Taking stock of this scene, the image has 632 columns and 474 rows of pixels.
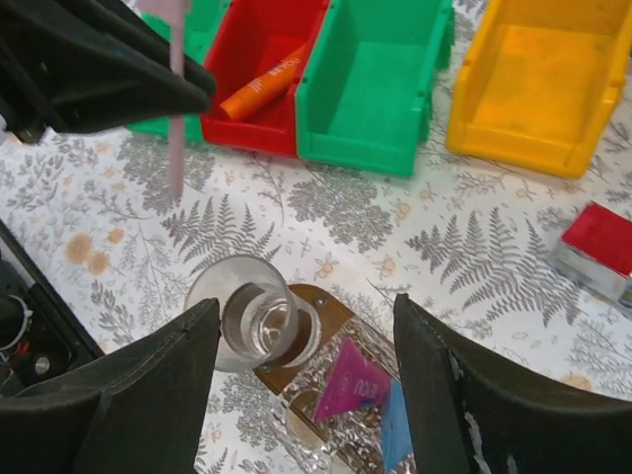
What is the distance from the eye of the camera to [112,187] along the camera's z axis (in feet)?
1.848

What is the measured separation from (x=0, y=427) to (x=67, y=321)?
0.541 meters

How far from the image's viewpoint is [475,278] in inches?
15.73

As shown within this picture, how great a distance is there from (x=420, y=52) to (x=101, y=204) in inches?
16.73

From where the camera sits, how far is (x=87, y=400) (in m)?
0.063

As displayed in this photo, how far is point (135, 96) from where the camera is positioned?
236 mm

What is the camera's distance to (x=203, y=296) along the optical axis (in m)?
0.329

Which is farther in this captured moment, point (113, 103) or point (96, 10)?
point (113, 103)

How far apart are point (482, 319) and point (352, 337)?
14.6 cm

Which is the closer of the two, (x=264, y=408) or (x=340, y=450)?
(x=340, y=450)

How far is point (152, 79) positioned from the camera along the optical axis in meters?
0.227

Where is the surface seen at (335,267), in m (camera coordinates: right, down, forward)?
(0.019, 0.031, 0.441)

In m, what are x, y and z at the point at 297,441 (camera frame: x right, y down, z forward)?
(-0.012, 0.140, 0.297)

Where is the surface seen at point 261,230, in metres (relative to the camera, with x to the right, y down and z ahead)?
(-0.058, -0.007, 0.479)

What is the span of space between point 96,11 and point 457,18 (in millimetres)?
409

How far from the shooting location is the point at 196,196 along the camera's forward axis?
0.520 metres

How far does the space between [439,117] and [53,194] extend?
1.654ft

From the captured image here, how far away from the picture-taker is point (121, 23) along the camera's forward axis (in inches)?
8.76

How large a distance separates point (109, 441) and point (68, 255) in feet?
1.826

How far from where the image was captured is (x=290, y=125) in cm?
44.7

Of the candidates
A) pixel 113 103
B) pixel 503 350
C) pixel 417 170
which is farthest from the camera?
pixel 417 170

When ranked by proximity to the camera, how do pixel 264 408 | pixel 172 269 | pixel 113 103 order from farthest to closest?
pixel 172 269 → pixel 264 408 → pixel 113 103

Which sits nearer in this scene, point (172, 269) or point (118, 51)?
point (118, 51)
